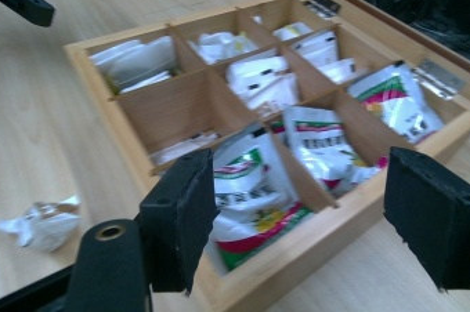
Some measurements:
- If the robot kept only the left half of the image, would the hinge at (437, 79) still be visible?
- no
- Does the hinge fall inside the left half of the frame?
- no
